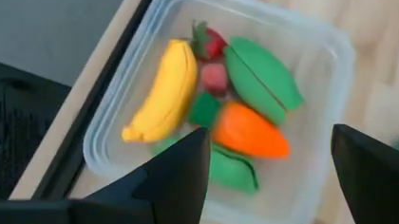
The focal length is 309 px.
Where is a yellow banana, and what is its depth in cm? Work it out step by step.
Location: (164, 90)
Endpoints: (144, 142), (192, 50)
Size in pixels = sqrt((192 - 144)**2 + (142 - 50)**2) = 104 px
True size ~ 8.9 cm
Distance from the camera = focal length * true size / size in pixels = 309 * 8.9 / 104 = 26.4 cm
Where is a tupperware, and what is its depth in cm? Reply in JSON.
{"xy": [218, 102], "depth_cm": 26.4}
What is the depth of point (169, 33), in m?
0.314
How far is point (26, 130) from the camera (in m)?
0.532
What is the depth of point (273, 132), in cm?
26.1
